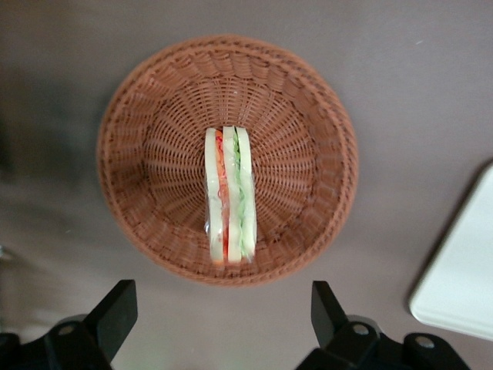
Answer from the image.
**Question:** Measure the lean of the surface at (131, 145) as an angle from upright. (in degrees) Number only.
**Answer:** 29

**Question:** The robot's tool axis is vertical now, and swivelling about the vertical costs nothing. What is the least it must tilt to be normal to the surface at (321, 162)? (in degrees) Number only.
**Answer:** 64

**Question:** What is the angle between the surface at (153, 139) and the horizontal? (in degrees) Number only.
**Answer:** 11

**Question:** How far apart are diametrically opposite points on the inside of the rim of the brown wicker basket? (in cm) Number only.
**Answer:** 27.3

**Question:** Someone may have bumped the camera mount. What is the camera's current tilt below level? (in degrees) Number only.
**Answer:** 70

